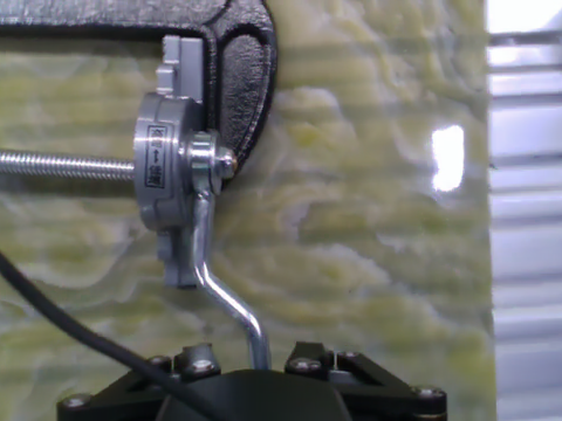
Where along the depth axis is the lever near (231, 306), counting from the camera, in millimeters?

276 mm.

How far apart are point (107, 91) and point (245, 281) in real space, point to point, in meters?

0.152 m.

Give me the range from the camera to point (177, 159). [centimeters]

25.8 cm.

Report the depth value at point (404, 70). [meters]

0.341 m.

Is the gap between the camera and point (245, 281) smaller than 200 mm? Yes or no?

No.

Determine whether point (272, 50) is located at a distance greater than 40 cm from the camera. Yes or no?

No.

